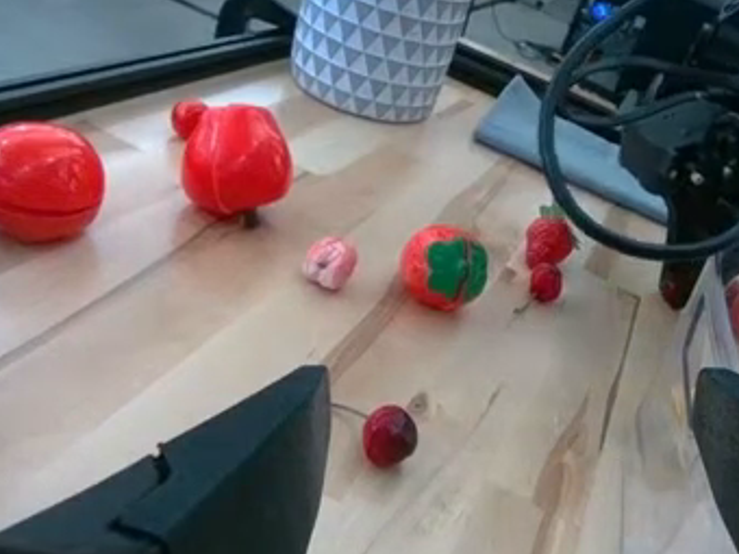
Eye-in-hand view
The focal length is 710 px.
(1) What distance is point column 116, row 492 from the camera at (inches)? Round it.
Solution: 3
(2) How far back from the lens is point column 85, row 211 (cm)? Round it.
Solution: 33
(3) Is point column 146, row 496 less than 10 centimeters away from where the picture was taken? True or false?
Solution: true
